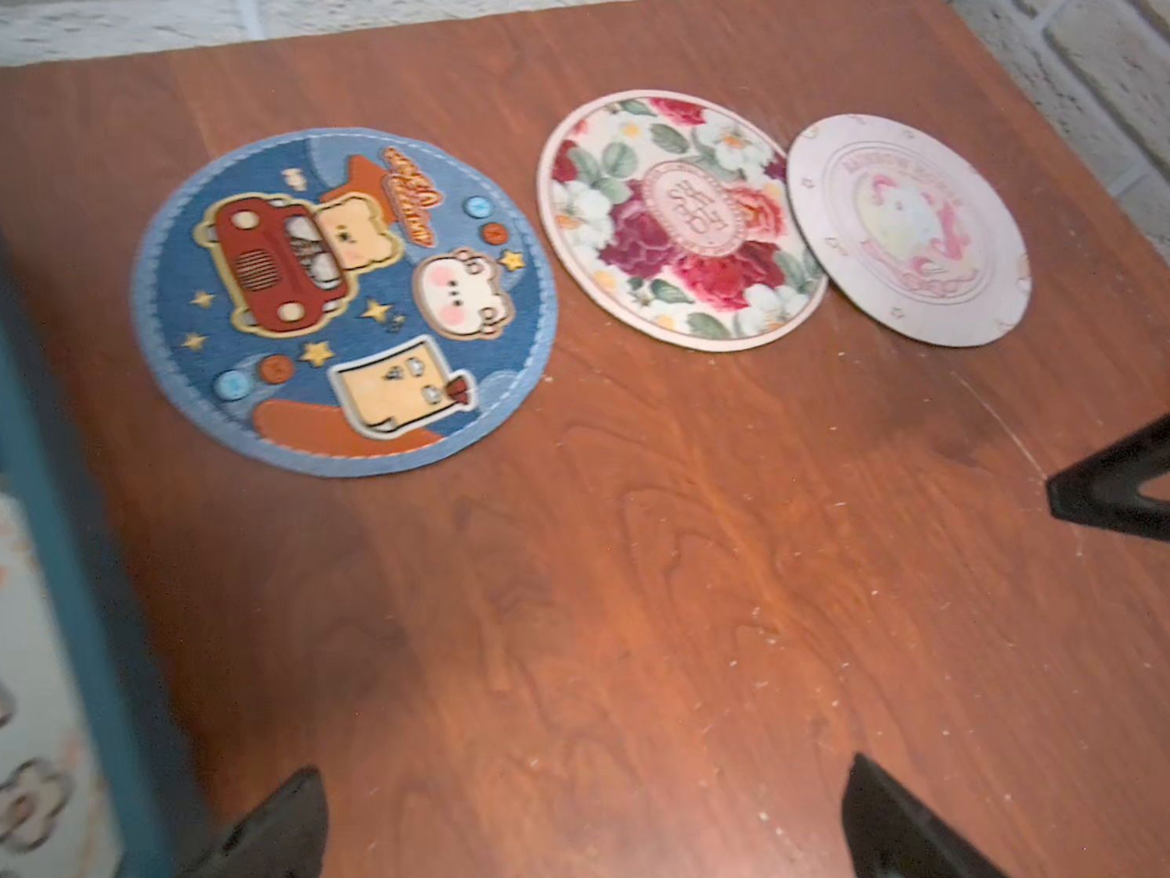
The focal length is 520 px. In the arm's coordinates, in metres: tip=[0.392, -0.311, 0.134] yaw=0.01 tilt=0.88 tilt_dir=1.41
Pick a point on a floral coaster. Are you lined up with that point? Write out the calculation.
Floral coaster: pixel (666, 216)
Spot straight below the gripper: (531, 743)
Gap right in the picture ≈ 0.067 m
Gap up in the picture ≈ 0.255 m
Picture right, in the arm's axes = (cos(yaw), sin(yaw)) = (cos(0.01), sin(0.01)) = (1.000, 0.010)
Picture up, in the arm's axes = (-sin(yaw), cos(yaw)) = (-0.010, 1.000)
Move = gap right × picture right + gap up × picture up = 0.067 × (1.000, 0.010) + 0.255 × (-0.010, 1.000) = (0.064, 0.256) m
New position = tip + move = (0.392, -0.311) + (0.064, 0.256) = (0.456, -0.055) m
Distance to move = √(0.064² + 0.256²) = 0.264 m
Lined up (within 0.02 m)? 0.264 ≥ 0.02, so no
